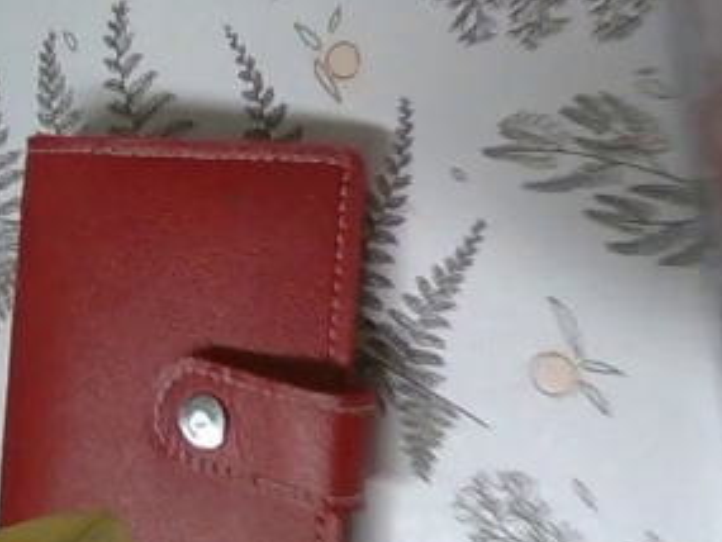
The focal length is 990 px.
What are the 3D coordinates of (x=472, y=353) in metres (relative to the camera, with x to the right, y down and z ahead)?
(0.021, 0.015, 0.185)

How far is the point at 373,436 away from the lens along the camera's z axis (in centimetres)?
19.4

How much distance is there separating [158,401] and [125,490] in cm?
2.0

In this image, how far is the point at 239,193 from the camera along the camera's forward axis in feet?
0.614

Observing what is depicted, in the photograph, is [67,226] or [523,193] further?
[67,226]

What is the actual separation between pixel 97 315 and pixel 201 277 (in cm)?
2.3

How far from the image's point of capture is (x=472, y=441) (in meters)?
0.186

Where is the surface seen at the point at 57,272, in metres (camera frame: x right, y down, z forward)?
(-0.059, 0.000, 0.201)

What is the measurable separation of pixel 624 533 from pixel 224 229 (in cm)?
9.1

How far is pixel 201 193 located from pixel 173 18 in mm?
46

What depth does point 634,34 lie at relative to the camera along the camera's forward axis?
6.71 inches

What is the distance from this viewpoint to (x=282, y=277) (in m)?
0.185

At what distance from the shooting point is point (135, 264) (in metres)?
0.195

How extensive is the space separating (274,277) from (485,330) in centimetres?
4.0

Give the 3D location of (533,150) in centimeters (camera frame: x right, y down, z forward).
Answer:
(3.2, -2.2, 17.9)

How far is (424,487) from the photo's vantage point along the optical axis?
0.624 feet

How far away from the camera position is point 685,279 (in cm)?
16.8

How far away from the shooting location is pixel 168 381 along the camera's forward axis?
190 millimetres

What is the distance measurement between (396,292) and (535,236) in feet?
0.097

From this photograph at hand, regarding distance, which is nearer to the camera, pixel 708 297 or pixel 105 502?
pixel 708 297

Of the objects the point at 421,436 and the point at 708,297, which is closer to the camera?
the point at 708,297
